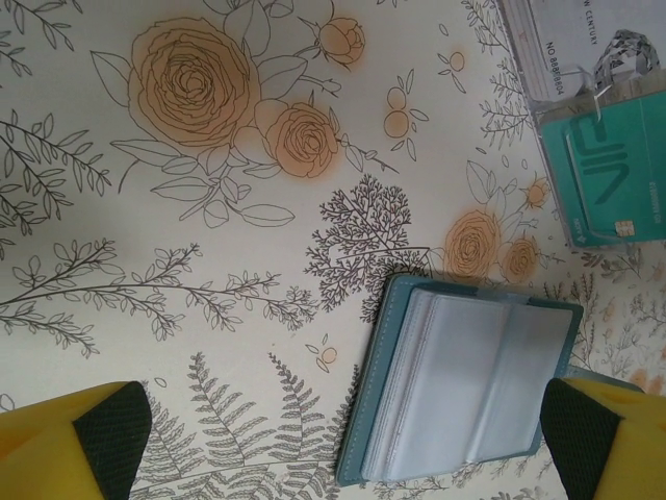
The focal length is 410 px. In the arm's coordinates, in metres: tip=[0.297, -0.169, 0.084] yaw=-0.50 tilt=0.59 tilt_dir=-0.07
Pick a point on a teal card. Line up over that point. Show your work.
Teal card: pixel (615, 173)
Where the gripper would land: (246, 308)
Offset right in the image ≈ 0.188 m
Offset up in the image ≈ 0.046 m
Image right, in the arm's axes = (cos(yaw), sin(yaw)) = (cos(-0.50), sin(-0.50)) = (0.878, -0.479)
Image up, in the arm's axes = (-sin(yaw), cos(yaw)) = (0.479, 0.878)
Move = offset right · image right + offset up · image up = 0.188 · (0.878, -0.479) + 0.046 · (0.479, 0.878) = (0.187, -0.050) m
New position = tip + move = (0.297, -0.169) + (0.187, -0.050) = (0.484, -0.219) m
Distance to move = √(0.187² + (-0.050)²) = 0.194 m
Lined up before moving (within 0.02 m)? 0.194 ≥ 0.02, so no
